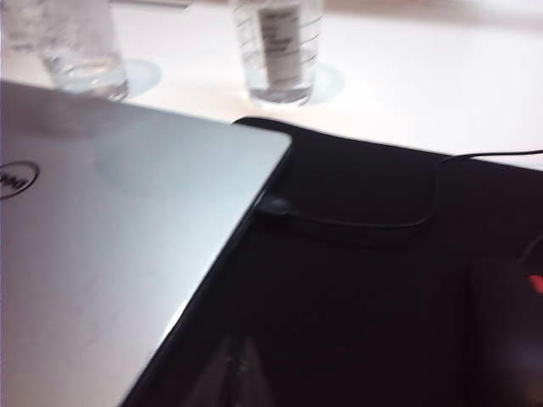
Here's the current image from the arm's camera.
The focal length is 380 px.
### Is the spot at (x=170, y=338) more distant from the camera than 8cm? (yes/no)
yes

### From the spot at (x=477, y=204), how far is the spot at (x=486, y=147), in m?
~0.082m

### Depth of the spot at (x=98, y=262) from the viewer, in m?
~0.202m

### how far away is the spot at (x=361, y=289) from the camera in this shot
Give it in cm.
~20.6cm

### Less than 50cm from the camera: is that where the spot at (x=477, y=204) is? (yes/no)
yes

